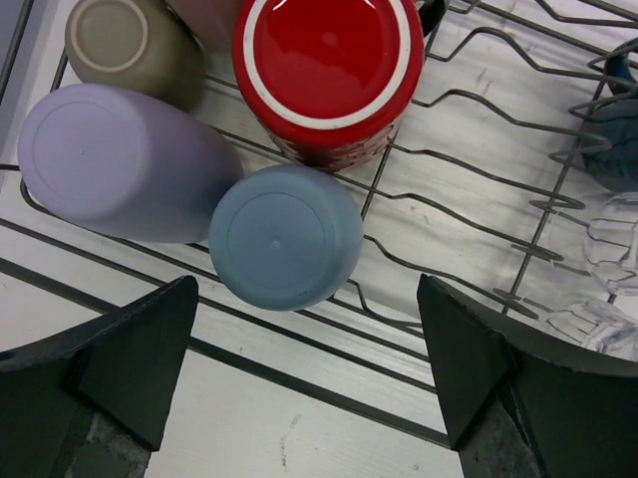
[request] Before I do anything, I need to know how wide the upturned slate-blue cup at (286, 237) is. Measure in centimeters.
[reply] 7 cm.
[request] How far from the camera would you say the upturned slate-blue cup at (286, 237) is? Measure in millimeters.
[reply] 156 mm.
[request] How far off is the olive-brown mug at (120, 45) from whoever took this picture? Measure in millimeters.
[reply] 200 mm.
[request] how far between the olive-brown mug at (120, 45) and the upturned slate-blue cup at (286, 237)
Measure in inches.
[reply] 6 in.
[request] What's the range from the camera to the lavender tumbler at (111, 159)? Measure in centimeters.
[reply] 15 cm.
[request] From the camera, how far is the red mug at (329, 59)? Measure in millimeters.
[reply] 161 mm.
